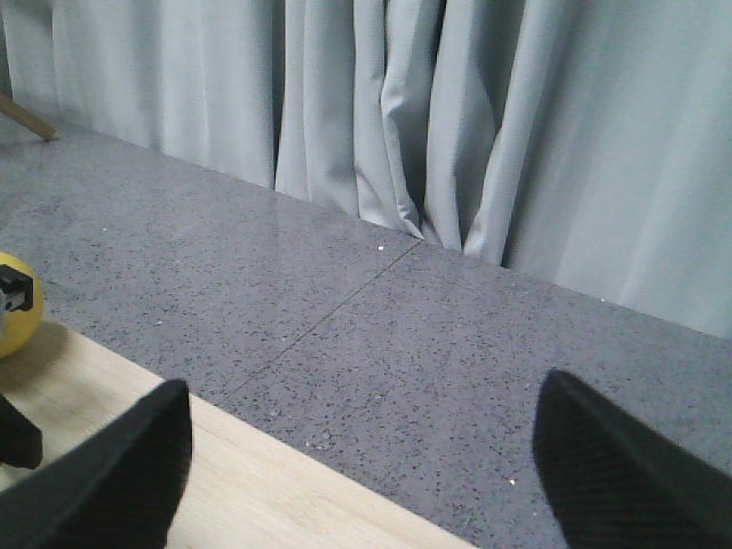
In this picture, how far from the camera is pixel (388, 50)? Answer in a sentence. Seen from the camera, pixel (388, 50) lies at a depth of 51.9 centimetres.
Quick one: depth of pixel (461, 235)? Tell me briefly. The depth at pixel (461, 235) is 58.0 centimetres.
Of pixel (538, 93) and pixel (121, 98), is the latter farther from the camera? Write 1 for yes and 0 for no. 1
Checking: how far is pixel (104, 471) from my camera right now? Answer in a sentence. The estimated depth of pixel (104, 471) from the camera is 7.9 centimetres.
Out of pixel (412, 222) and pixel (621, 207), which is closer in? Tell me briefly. Depth-wise, of pixel (412, 222) and pixel (621, 207), the nearer is pixel (621, 207).
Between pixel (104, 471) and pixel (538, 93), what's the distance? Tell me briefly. The straight-line distance between pixel (104, 471) and pixel (538, 93) is 47.1 centimetres.
